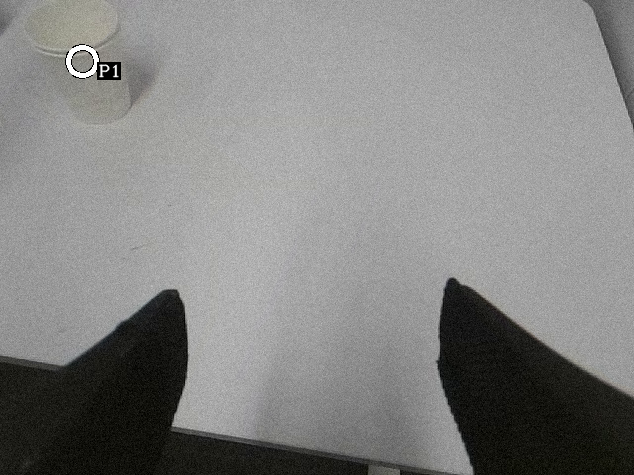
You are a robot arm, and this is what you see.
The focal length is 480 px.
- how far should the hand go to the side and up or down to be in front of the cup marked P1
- left 0.176 m; up 0.027 m
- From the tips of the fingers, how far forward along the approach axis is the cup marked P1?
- 0.306 m
